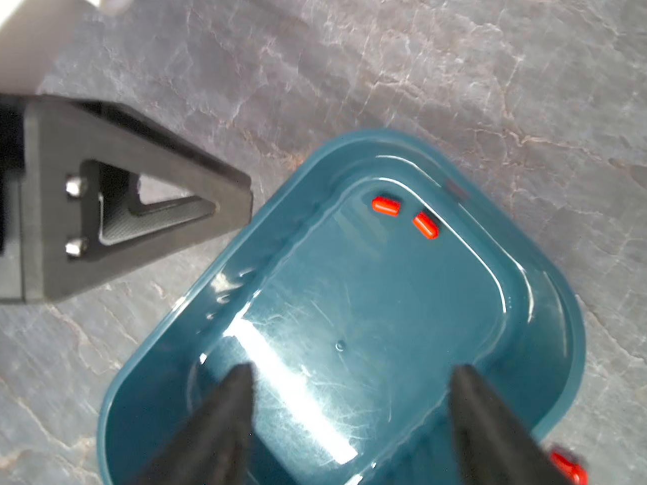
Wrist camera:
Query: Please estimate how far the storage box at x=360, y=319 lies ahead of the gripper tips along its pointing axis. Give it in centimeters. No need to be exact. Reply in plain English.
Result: Approximately 11 cm.
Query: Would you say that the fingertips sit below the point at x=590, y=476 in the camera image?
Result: No.
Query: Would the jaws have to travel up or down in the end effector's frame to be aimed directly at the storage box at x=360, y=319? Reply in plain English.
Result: It's down in the gripper's frame.
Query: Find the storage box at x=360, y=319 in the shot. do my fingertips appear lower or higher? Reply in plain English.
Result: In the shot, the fingertips appear lower than the storage box at x=360, y=319.
